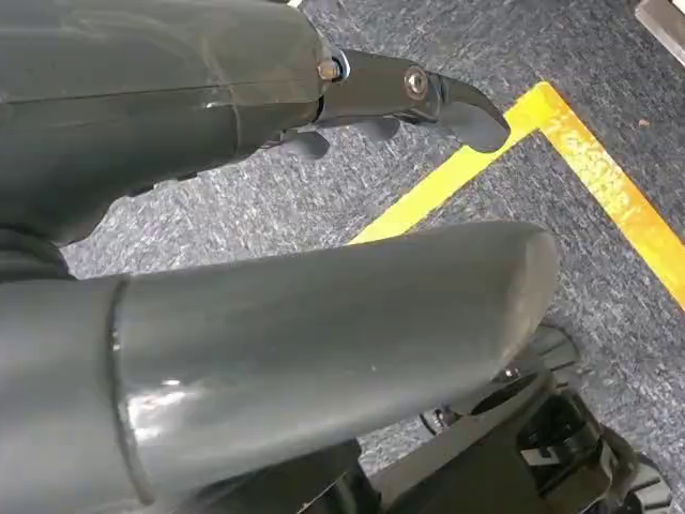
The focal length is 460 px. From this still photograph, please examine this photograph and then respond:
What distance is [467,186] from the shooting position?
738 millimetres

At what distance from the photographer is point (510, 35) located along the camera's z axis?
2.266ft

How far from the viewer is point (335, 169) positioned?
2.976 ft

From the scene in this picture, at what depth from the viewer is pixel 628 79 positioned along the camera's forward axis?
1.992ft

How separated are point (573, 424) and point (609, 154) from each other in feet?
1.685

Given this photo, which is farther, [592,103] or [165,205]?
[165,205]

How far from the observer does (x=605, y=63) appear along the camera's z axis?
0.622 metres

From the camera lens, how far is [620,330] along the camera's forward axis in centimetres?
62.2

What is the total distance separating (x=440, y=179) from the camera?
779 mm

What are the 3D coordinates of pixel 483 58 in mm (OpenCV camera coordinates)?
(222, -314, 713)

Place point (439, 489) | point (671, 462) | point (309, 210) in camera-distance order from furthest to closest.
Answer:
point (309, 210), point (671, 462), point (439, 489)

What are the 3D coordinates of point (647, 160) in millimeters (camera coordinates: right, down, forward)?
(420, -134, 598)

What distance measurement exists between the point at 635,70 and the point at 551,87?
0.363 feet

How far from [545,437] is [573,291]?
1.536ft

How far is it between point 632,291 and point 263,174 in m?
0.724

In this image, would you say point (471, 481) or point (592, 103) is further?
point (592, 103)

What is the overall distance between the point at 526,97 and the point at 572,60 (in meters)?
0.080

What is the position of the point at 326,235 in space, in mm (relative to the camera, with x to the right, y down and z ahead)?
(-28, -43, 921)

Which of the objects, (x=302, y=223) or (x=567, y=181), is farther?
(x=302, y=223)

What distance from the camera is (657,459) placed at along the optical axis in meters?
0.605

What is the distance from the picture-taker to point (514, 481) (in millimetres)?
202

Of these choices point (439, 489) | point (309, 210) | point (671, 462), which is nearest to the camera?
point (439, 489)

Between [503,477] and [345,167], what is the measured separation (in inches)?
29.50
